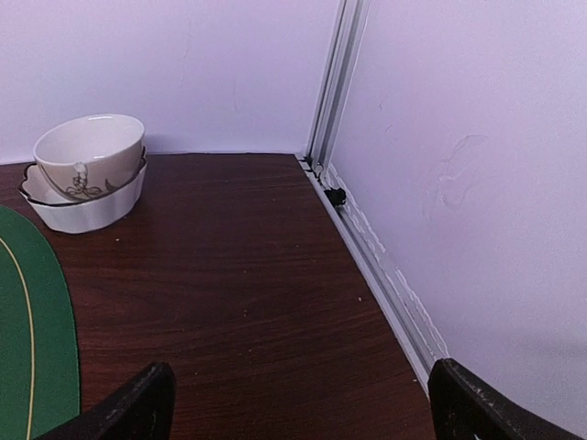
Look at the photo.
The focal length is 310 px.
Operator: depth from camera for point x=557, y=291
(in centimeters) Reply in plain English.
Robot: The distance from the camera to point x=557, y=291 is 15.3 cm.
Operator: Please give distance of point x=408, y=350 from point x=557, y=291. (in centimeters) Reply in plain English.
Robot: Taking depth into account, point x=408, y=350 and point x=557, y=291 are 12.2 cm apart.
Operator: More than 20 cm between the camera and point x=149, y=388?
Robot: No.
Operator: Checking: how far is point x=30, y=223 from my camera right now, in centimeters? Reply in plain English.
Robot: In camera coordinates, point x=30, y=223 has a depth of 23.7 cm.
